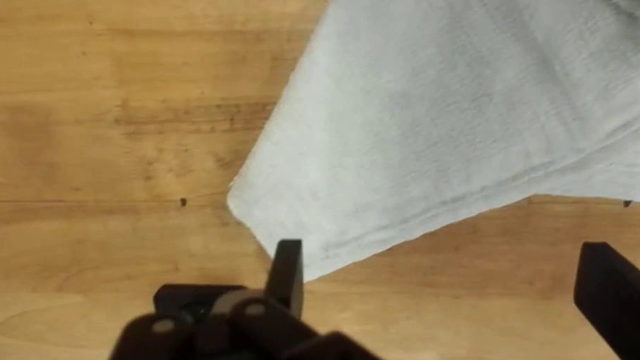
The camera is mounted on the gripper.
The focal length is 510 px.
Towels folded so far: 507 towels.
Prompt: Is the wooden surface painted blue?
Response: No, it's light brown.

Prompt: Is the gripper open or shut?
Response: The gripper is open.

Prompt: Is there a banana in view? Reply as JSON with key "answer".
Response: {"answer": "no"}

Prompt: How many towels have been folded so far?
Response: So far, 507 towels have been folded.

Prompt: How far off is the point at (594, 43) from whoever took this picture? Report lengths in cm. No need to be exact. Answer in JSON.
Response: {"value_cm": 29}

